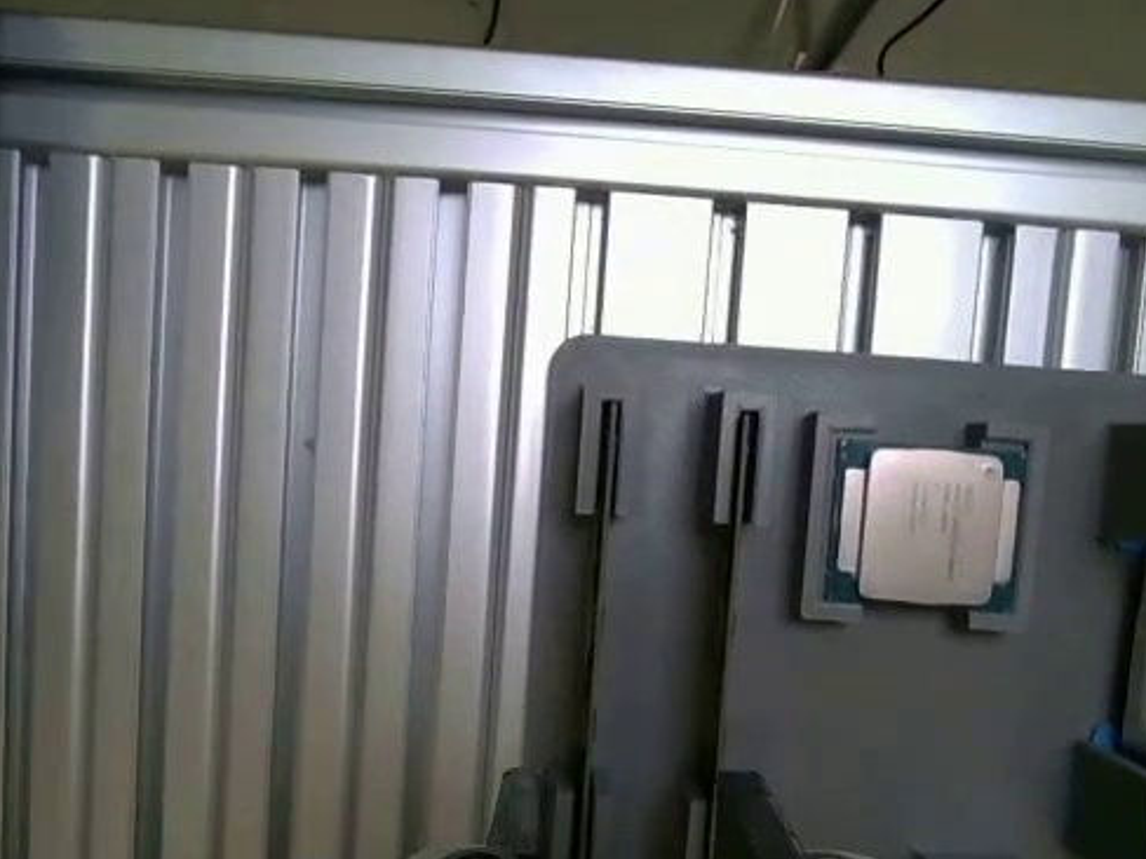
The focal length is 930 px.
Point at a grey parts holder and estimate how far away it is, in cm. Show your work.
Location: (905, 733)
Opposite edges: (533, 623), (1118, 663)
Size in pixels = sqrt((1118 - 533)^2 + (663 - 623)^2) = 586 px
Physical size: about 17.2 cm
Depth = focal length * physical size / size in pixels = 930 * 17.2 / 586 = 27.3 cm
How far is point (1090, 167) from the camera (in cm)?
27.1
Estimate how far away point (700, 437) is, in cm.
26.4
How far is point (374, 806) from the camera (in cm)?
27.8
